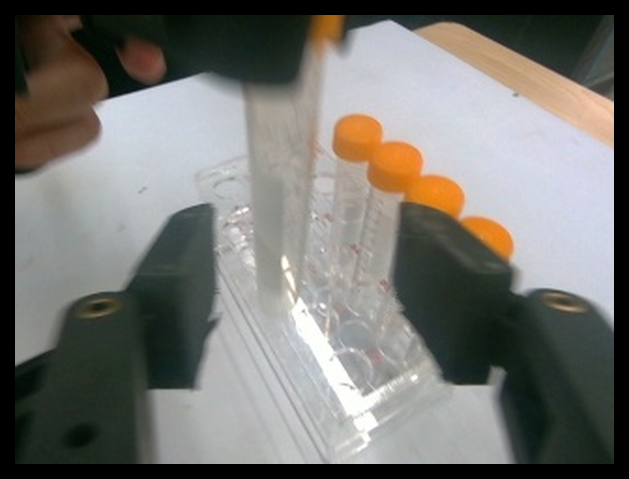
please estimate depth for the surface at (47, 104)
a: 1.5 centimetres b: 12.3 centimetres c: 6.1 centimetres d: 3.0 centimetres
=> b
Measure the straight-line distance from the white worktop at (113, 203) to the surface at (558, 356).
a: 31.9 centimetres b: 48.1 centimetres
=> a
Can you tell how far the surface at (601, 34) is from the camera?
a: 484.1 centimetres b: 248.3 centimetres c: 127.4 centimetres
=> c
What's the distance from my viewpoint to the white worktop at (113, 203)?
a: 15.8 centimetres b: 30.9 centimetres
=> b
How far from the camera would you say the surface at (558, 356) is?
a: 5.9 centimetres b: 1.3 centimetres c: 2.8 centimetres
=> a
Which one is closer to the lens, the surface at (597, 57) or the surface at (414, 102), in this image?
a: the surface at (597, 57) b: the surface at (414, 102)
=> b
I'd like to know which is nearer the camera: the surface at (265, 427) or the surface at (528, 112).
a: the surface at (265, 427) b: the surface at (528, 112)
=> a
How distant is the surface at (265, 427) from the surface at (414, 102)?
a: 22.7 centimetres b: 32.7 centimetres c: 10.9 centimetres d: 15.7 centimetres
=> b
